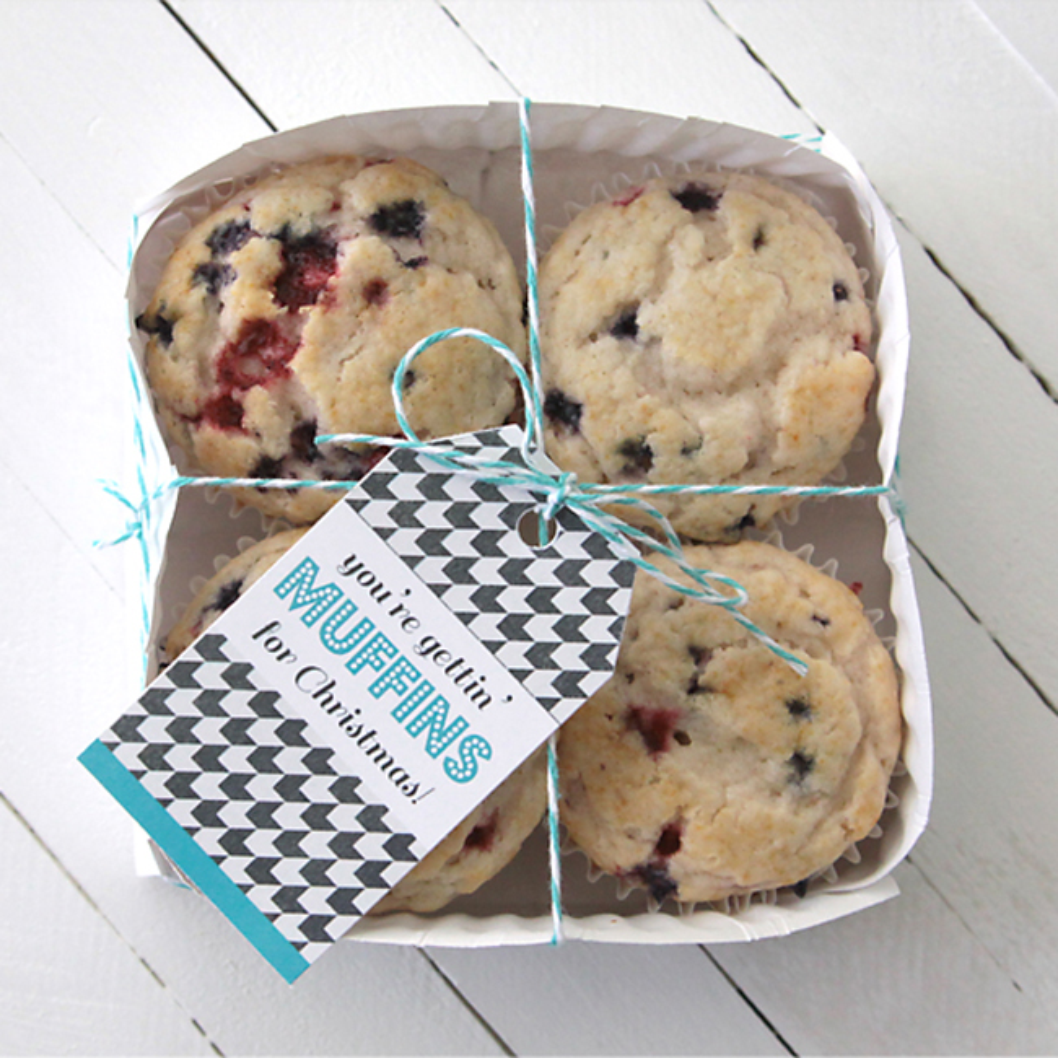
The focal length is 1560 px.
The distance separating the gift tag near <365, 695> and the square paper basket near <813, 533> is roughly 12.2 centimeters.
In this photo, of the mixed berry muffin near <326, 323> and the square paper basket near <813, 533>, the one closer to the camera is the mixed berry muffin.
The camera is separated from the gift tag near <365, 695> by 29.1 centimeters.
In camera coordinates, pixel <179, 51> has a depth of 37.0 centimeters.
